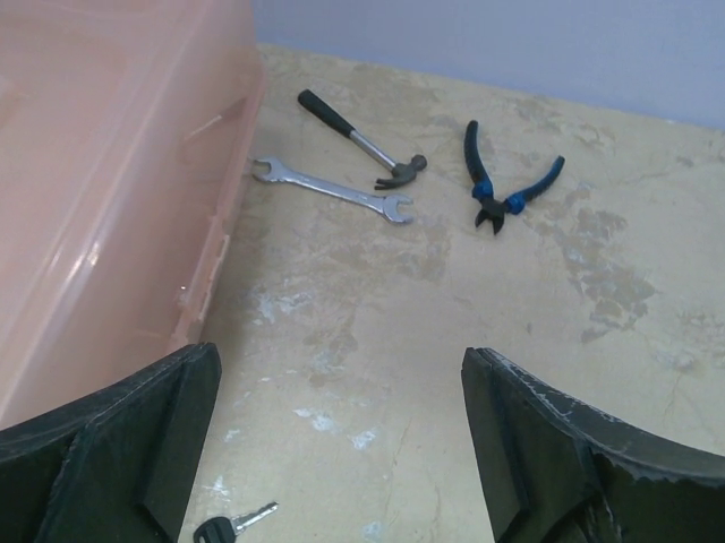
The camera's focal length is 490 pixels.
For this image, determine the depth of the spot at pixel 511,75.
61.5 centimetres.
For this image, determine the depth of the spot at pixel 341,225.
49.5 centimetres.
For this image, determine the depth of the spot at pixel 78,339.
21.5 centimetres.
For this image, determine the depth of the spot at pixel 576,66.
59.3 centimetres.
